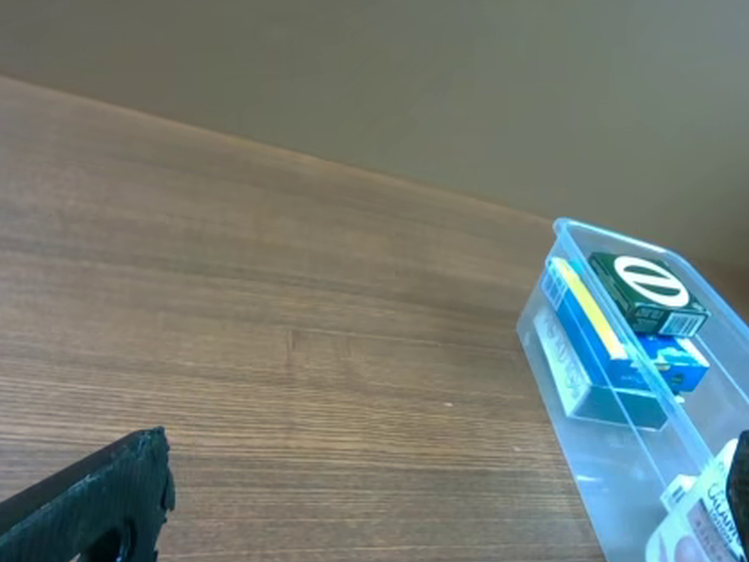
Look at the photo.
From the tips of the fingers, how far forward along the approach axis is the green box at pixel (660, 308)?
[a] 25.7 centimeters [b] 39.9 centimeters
[a] 25.7 centimeters
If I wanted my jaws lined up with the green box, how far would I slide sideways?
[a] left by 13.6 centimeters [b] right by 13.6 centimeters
[b] right by 13.6 centimeters
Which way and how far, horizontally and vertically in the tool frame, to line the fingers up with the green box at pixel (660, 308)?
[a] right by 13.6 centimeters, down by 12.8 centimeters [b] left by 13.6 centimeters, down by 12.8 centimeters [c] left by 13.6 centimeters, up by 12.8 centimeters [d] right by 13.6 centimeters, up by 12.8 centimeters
[a] right by 13.6 centimeters, down by 12.8 centimeters
